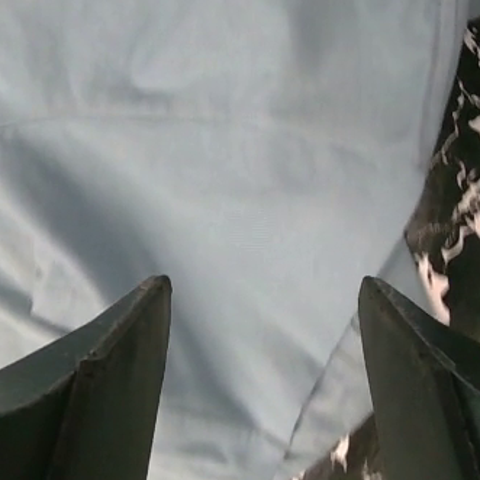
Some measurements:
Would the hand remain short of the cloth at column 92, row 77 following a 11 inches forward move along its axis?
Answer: No
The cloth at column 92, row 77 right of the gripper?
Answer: No
